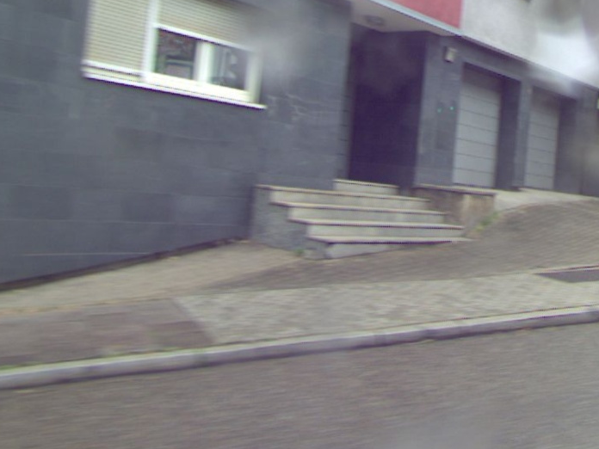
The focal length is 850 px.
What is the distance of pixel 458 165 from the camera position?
14.9m

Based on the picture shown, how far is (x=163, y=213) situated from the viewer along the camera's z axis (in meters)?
9.60

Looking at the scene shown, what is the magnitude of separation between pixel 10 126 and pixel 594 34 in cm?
1325

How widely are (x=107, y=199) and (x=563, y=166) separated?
11.4 m

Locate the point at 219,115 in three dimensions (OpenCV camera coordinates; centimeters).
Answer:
(-90, -122, 1003)

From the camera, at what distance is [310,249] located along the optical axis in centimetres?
980

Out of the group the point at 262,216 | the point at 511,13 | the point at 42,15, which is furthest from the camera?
the point at 511,13

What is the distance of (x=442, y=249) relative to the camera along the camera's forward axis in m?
10.6

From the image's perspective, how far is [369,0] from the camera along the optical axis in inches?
451

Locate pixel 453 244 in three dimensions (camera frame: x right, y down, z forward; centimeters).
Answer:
(202, 27, 1101)

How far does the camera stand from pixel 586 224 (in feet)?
41.4

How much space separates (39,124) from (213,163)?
225 cm

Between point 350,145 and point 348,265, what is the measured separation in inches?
184

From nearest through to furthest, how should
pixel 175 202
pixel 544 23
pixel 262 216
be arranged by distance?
pixel 175 202 → pixel 262 216 → pixel 544 23

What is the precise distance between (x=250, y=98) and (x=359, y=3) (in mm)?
2414

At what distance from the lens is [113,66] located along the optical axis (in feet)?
29.8

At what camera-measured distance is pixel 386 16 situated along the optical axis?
1246 centimetres

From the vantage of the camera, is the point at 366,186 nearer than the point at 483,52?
Yes

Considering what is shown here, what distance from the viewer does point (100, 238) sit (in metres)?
9.04

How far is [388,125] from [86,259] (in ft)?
19.0

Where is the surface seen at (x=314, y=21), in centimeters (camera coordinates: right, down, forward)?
(20, -254, 1096)

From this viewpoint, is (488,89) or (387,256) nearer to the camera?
(387,256)
